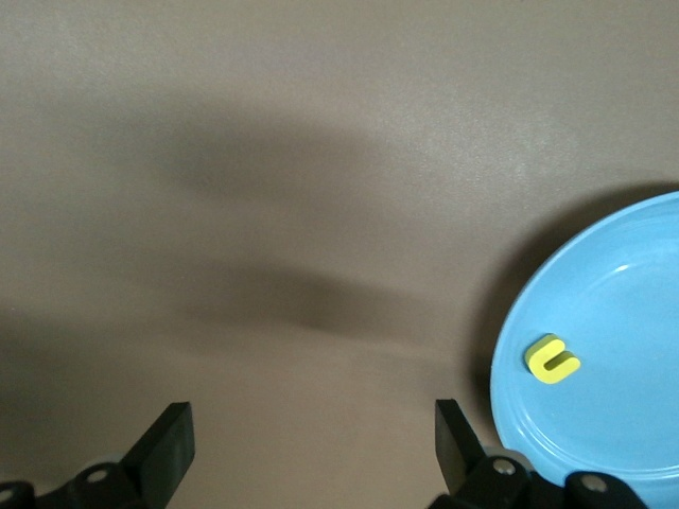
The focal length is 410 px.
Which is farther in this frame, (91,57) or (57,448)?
(57,448)

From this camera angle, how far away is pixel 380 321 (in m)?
0.236

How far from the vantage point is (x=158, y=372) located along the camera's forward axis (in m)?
0.252

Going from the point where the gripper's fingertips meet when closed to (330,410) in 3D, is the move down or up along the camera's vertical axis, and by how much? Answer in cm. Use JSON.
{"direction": "down", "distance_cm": 3.6}

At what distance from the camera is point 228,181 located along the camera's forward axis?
0.721 ft

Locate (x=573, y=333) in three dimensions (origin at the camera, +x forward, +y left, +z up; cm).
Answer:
(22.7, -12.9, -4.3)

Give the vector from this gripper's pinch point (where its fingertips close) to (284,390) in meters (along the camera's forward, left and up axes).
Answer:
(0.087, 0.024, -0.023)

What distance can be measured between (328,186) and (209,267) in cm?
8.2

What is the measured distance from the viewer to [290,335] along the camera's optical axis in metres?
0.241

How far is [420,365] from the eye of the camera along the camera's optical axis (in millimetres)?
242

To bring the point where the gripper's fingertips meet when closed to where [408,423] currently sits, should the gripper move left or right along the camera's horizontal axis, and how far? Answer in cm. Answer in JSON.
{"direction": "right", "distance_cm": 5.2}

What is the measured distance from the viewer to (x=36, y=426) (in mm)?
266

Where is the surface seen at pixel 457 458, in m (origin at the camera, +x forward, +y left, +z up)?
(0.119, -0.034, -0.059)

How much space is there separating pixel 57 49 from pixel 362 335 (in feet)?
0.721

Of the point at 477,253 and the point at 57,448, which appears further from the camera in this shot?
the point at 57,448

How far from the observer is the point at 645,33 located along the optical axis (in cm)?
19.3

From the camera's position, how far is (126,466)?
111mm

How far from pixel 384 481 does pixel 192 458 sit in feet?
0.523

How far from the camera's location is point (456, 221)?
219mm

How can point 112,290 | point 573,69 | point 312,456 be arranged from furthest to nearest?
1. point 312,456
2. point 112,290
3. point 573,69

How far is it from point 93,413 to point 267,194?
0.184 metres

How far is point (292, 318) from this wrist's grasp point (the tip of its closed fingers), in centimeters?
8.0

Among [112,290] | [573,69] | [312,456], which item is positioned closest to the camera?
[573,69]

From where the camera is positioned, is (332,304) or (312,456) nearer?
(332,304)

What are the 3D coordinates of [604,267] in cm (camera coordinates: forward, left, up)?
(21.6, -13.9, -0.6)

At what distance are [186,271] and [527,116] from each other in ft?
0.659

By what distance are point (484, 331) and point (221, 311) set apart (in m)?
0.152
